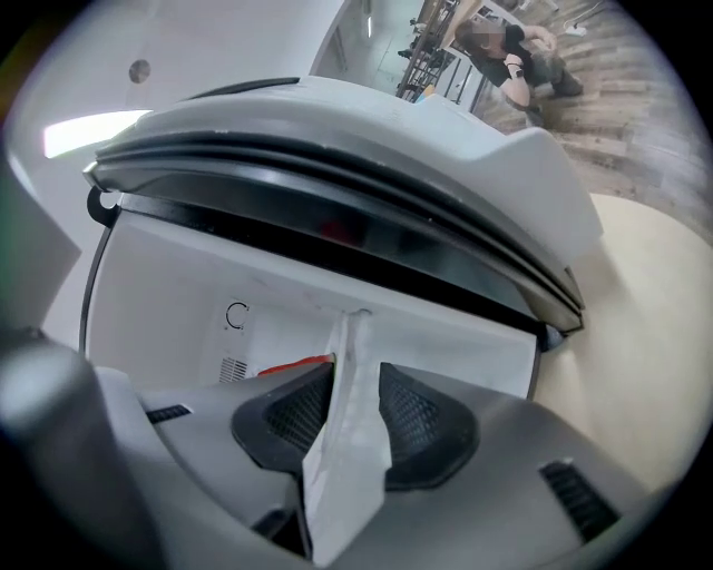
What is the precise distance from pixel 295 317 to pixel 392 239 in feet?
0.845

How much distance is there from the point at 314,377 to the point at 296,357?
208 millimetres

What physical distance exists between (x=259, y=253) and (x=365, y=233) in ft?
0.206

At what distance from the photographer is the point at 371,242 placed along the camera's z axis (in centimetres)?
6.6

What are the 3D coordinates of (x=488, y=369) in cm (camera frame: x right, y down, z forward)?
(15.5, 9.9, 15.4)

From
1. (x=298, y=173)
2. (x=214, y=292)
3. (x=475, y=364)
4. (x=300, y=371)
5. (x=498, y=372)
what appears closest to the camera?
(x=298, y=173)

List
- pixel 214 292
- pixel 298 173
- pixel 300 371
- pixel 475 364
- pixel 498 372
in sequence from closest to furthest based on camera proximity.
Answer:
pixel 298 173 < pixel 300 371 < pixel 498 372 < pixel 475 364 < pixel 214 292

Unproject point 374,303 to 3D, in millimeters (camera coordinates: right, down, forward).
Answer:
(11, 11, 97)

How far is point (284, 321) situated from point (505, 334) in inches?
11.74

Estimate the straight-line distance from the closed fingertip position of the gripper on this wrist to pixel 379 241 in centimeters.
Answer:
8.3

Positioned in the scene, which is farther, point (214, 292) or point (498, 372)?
point (214, 292)

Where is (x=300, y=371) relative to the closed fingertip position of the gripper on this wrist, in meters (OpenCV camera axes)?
(-0.026, -0.001, -0.016)

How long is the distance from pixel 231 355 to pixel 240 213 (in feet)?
0.963

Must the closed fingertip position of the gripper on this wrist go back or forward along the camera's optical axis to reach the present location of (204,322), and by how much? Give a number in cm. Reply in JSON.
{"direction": "forward", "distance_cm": 11.6}

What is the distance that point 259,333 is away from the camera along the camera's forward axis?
26.1 cm

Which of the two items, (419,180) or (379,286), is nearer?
(419,180)

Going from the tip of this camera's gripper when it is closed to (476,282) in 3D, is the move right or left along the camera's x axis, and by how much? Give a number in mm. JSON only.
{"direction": "right", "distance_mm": 67}

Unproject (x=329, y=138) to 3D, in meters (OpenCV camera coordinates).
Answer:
(-0.009, -0.050, 0.046)

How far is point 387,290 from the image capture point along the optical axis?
9.7 centimetres

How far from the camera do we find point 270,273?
89mm

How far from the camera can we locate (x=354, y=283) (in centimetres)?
9.4

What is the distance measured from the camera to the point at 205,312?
0.221 meters

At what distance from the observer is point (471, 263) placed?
6.4 cm

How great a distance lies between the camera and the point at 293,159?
4.7 centimetres

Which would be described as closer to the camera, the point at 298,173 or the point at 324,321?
the point at 298,173

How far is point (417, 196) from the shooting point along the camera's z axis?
0.173 ft

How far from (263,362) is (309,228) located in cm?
28.2
